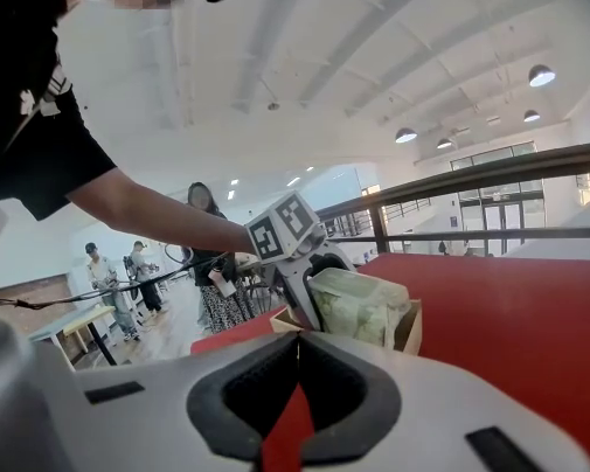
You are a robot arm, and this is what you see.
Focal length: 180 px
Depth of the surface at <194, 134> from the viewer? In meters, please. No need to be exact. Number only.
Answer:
3.1
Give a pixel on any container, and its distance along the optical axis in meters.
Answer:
<414, 328>, 0.2 m
